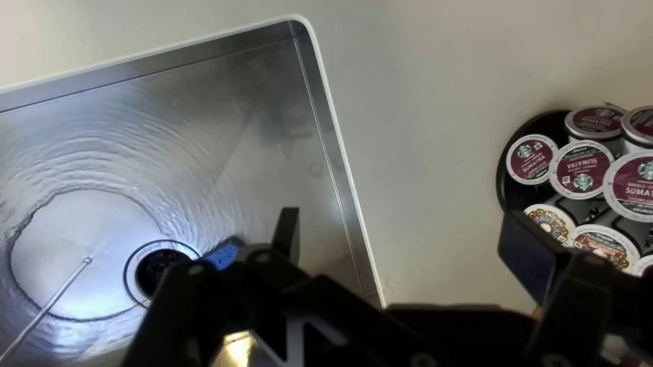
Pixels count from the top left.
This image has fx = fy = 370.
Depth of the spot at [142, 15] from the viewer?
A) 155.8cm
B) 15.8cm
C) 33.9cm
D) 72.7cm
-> C)
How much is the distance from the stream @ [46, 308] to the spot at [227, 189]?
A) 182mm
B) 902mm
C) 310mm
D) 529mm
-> C)
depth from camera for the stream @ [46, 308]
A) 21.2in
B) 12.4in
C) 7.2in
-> A)
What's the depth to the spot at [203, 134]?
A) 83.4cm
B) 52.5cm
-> B)
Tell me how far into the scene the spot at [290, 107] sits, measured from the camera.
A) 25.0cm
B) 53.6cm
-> B)
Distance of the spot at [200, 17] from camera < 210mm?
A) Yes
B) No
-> B)
